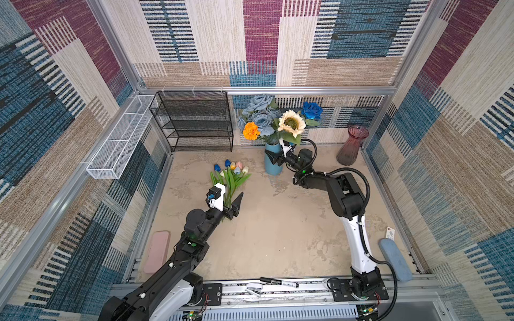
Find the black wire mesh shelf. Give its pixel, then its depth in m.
(191, 120), 1.122 m
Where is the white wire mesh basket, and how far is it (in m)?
(110, 160), 0.718 m
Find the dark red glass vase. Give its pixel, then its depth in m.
(348, 155), 1.081 m
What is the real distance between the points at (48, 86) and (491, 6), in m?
1.256
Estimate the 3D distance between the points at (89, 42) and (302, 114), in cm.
77.1
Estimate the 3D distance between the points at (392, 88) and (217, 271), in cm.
113.3
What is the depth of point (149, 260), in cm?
81.5
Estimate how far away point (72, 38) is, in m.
0.623
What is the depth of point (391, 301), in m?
0.721
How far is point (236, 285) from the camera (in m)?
0.777
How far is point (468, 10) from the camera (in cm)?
64.6
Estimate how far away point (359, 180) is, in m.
1.087
